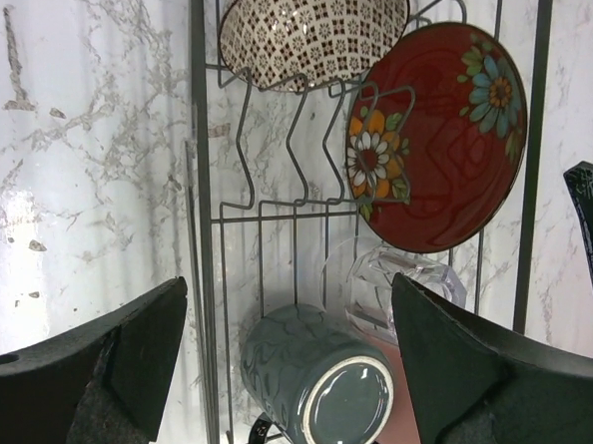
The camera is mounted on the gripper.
From the camera's view, to reach the dish rack @ (298, 212), which way must the red patterned plate @ (456, 151) travel horizontally?

left

Answer right or left: which side of the mug @ (320, 383) is the gripper on in the image?

left

In the image, should the mug @ (320, 383) move up or down to reach the red patterned plate @ (456, 151)?

up

